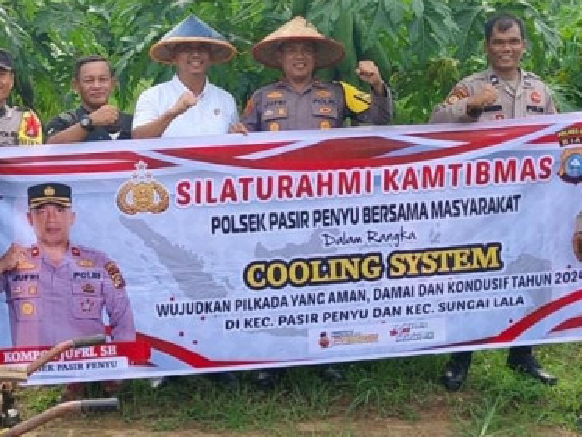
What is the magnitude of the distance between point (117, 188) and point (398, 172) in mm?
1373

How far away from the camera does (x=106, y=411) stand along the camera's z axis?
5724 millimetres

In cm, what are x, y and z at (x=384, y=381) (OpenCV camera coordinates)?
(48, 83, 603)

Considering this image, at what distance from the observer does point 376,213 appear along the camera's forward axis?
5707 mm

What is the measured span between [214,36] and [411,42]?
3.19ft

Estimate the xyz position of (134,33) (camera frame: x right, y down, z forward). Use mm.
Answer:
(-866, -1026, 6332)

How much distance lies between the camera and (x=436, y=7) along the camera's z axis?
5.57 metres

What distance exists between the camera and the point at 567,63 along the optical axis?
22.9ft

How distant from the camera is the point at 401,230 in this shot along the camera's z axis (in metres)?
5.76

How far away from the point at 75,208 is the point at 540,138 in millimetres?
2329

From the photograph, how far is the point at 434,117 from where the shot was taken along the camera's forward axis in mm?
5875

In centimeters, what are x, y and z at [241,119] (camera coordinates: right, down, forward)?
(-26, -51, 596)

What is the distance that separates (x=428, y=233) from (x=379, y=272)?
1.02 feet

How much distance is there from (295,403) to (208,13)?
213 cm

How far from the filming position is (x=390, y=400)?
5859 mm

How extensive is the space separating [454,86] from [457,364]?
1476mm

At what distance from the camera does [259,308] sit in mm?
5678

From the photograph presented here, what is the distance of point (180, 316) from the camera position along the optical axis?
561 centimetres
